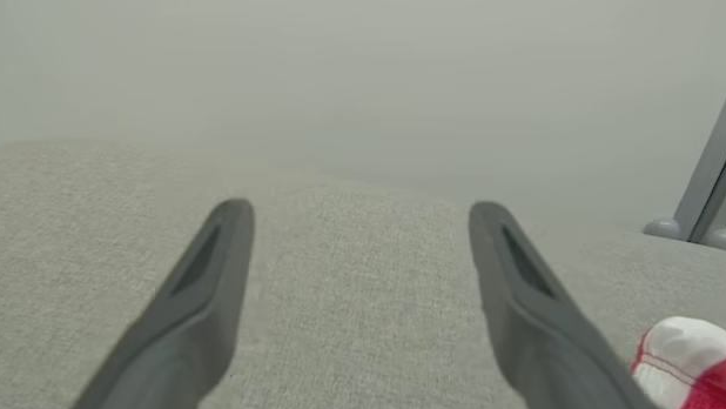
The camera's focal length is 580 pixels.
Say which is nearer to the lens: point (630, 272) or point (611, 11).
point (630, 272)

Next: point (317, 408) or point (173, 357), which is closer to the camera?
point (173, 357)

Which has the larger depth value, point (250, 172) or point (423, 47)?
point (423, 47)

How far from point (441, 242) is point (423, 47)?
about 35.1 cm

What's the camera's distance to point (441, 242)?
about 33.5 cm

